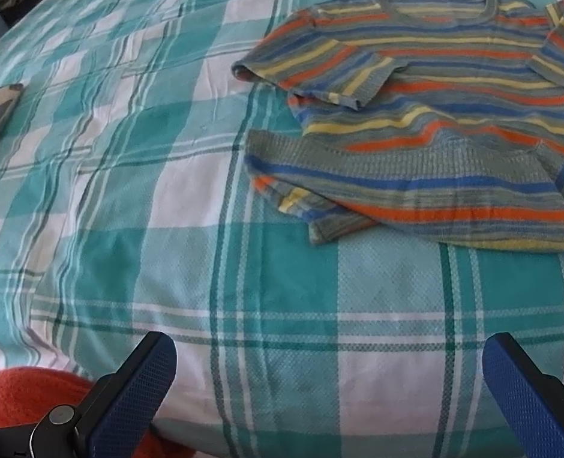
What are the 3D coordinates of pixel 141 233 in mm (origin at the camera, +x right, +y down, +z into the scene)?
(-132, 4, 333)

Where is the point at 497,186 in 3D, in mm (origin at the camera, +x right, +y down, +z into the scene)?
(153, -31, 233)

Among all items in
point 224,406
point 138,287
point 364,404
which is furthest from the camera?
point 138,287

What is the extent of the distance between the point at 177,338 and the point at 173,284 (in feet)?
0.148

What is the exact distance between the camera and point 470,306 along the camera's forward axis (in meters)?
0.235

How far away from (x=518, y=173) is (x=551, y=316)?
0.114 meters

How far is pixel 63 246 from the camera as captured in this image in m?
0.349

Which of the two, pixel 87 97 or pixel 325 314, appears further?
pixel 87 97

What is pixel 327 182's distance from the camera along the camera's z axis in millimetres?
282

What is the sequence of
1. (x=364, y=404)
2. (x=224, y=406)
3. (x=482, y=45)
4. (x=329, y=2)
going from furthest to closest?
(x=329, y=2) → (x=482, y=45) → (x=224, y=406) → (x=364, y=404)

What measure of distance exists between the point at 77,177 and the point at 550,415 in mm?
470

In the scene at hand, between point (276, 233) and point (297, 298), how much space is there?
5.7cm

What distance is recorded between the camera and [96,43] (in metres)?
0.592

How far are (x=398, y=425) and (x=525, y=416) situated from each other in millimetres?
204

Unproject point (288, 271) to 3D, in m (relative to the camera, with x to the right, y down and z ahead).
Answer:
(0.005, 0.032, 0.281)

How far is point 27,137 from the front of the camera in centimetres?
49.7

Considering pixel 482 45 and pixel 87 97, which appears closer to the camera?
pixel 482 45

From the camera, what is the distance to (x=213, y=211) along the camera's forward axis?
324 mm

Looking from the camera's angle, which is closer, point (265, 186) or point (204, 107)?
point (265, 186)

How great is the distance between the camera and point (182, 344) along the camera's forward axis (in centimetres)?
28.4

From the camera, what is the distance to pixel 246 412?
10.82 inches

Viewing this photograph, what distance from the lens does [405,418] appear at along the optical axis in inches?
9.52

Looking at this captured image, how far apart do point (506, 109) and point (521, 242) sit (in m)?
0.154
